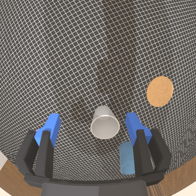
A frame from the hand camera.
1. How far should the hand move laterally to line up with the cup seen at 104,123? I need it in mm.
From here, 34 mm to the right.
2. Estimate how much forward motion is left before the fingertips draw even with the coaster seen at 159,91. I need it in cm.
The coaster seen at 159,91 is 19.6 cm ahead.
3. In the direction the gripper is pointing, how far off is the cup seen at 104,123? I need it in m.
0.163 m forward.
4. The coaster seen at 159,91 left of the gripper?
nope
